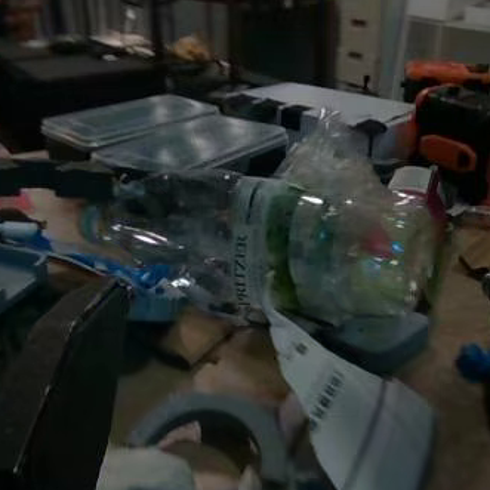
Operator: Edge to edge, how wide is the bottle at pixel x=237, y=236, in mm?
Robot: 75 mm.
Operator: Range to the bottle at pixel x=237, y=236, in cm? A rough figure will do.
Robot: 31 cm.
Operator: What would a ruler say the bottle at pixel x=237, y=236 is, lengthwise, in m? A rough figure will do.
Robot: 0.21 m.
